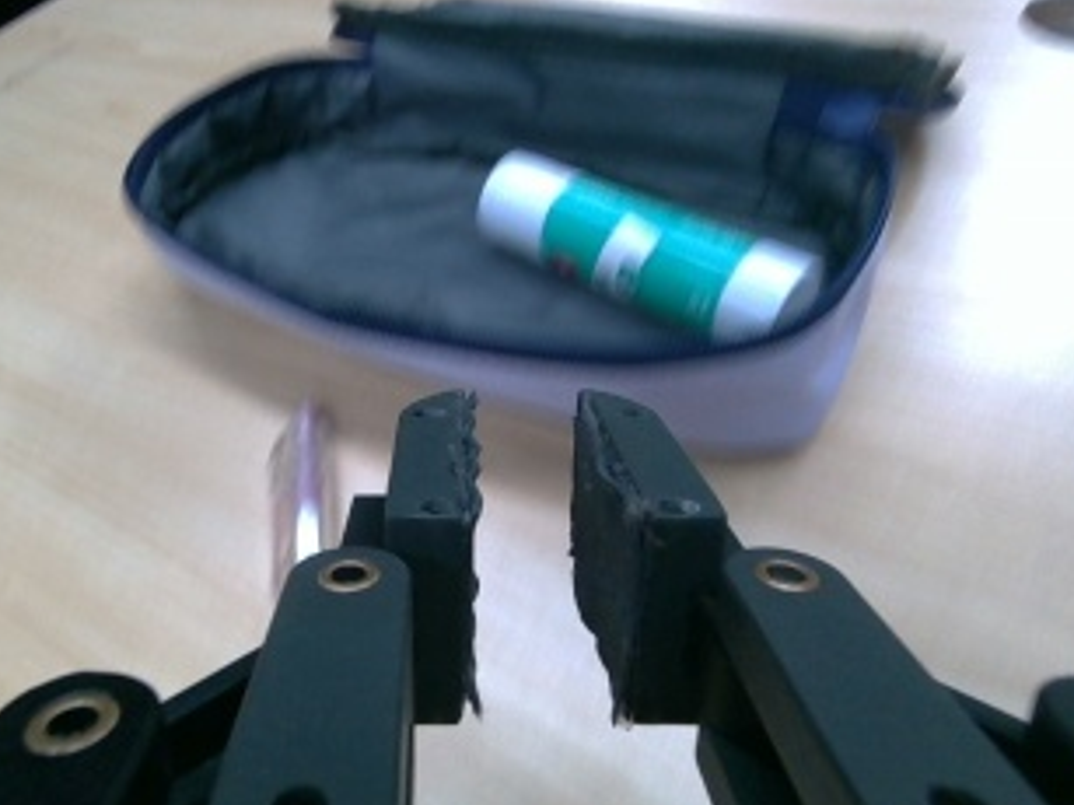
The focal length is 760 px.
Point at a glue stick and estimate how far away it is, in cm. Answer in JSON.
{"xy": [659, 246], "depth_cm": 19.5}
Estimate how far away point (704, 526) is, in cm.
7.2
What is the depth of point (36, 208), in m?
0.323
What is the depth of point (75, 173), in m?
0.336
